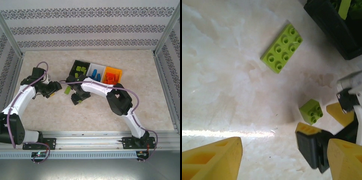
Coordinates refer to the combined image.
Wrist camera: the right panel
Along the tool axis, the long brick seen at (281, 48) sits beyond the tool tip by 14 cm.
